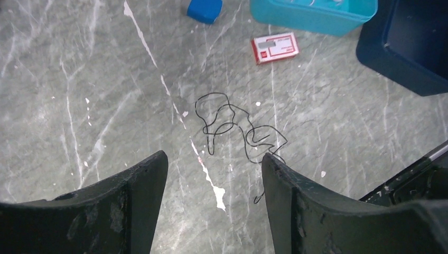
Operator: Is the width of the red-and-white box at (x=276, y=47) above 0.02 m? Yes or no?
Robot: Yes
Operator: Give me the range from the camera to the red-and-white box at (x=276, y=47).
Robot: The camera is 348 mm from the red-and-white box at (x=276, y=47).
